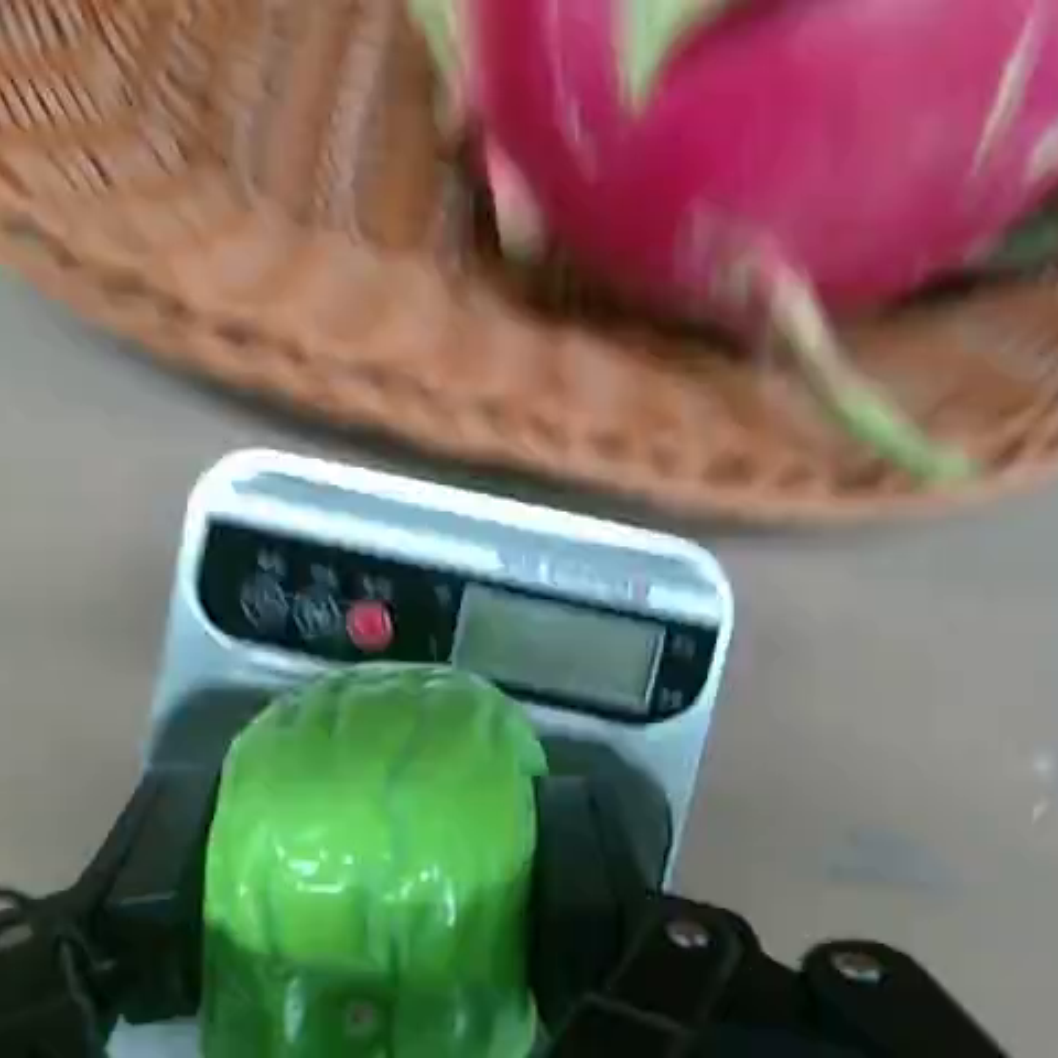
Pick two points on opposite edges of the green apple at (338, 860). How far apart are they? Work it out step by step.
Physical size: about 4.3 cm
Endpoints: (207, 858), (535, 865)
Size in pixels = sqrt((535 - 207)^2 + (865 - 858)^2) = 328 px
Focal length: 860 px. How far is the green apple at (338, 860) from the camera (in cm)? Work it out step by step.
Distance = focal length * physical size / size in pixels = 860 * 4.3 / 328 = 11.3 cm
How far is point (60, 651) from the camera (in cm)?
24.7
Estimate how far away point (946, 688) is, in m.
0.246
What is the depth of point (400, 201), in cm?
22.7
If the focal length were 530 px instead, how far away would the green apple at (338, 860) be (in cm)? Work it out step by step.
Distance = focal length * physical size / size in pixels = 530 * 4.3 / 328 = 6.9 cm
